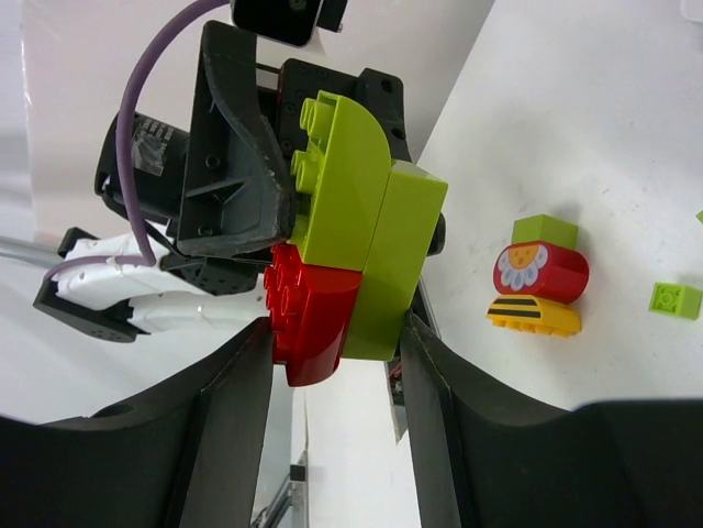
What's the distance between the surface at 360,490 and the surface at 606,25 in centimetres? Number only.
55.9

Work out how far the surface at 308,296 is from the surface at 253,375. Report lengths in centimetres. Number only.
2.6

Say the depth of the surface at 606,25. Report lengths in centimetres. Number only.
32.6

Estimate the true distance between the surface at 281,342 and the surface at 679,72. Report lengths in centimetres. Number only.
28.8

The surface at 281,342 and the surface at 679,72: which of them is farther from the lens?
surface at 679,72

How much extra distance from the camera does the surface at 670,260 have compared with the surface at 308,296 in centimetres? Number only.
11.4

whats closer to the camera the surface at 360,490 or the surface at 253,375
surface at 253,375

